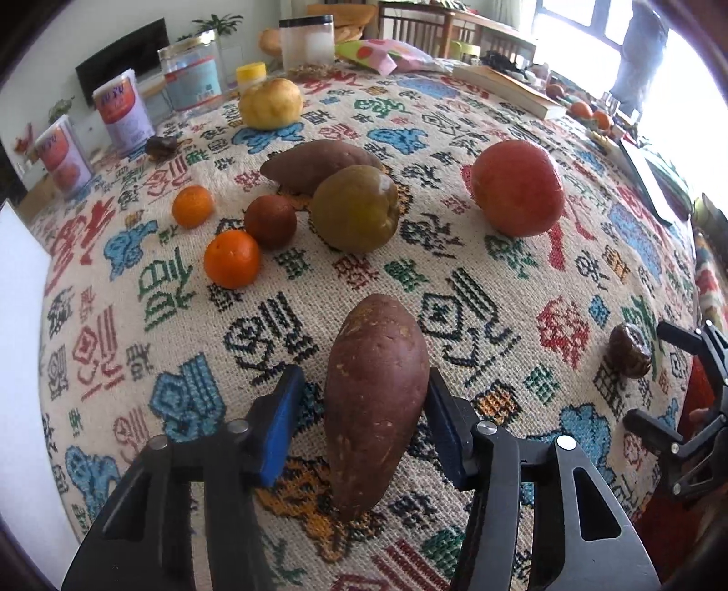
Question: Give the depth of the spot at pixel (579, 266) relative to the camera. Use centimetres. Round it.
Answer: Depth: 17 cm.

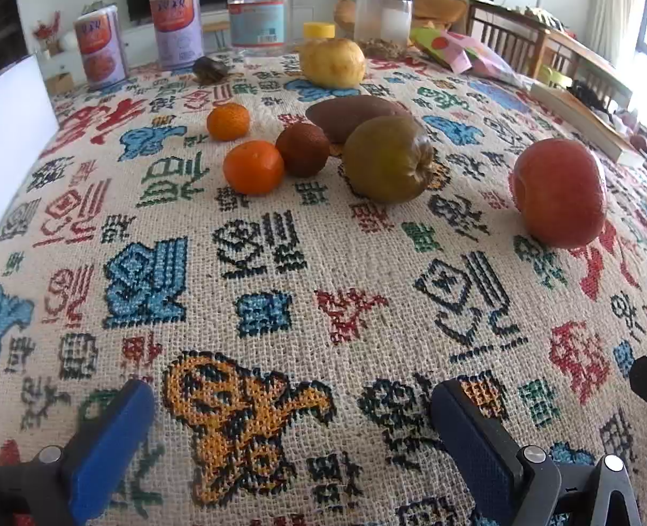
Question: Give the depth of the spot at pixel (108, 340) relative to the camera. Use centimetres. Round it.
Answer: Depth: 11 cm.

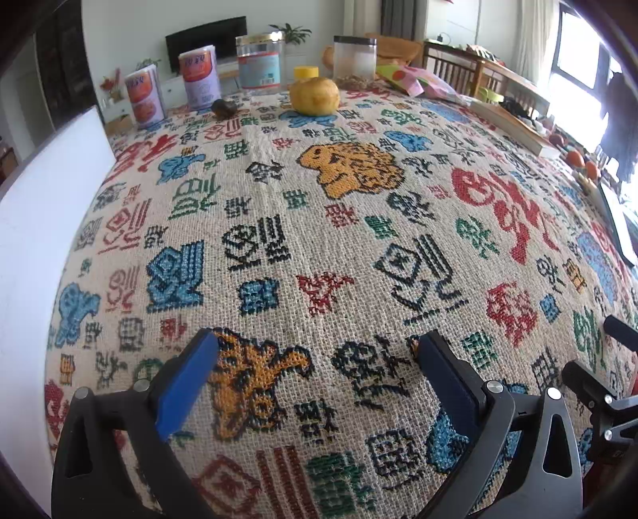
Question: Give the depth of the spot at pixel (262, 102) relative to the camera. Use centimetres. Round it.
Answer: Depth: 33 cm.

